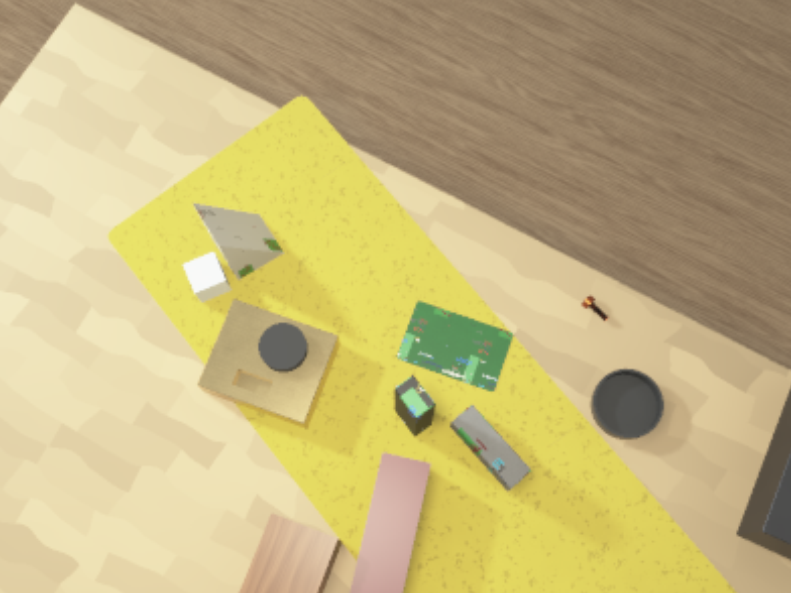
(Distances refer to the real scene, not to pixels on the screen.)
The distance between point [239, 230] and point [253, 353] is 10.1 cm.
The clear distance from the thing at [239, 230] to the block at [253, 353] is 2.5 cm.
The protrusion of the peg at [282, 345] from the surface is 1.0 cm.
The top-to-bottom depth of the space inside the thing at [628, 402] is 1.1 cm.
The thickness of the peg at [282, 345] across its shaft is 3.8 cm.
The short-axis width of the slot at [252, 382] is 1.4 cm.
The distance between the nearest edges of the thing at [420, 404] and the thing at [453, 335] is 2.8 cm.
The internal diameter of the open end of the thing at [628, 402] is 5.2 cm.
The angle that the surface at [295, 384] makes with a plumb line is 90 deg.
